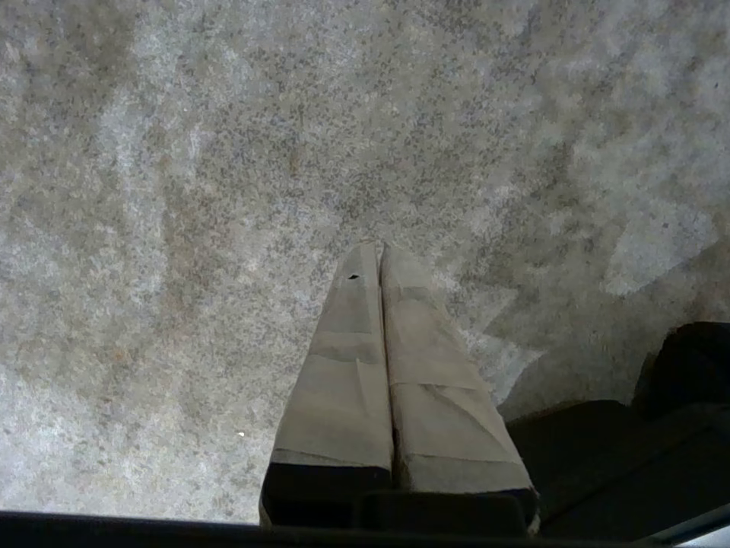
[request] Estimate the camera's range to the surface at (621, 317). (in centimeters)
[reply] 50.0
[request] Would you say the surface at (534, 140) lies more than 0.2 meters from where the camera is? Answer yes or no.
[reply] yes
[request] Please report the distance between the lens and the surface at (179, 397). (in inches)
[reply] 20.3
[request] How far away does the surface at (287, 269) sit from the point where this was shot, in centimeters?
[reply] 47.3
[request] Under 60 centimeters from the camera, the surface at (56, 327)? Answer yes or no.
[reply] yes
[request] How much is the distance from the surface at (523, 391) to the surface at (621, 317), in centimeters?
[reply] 12.0
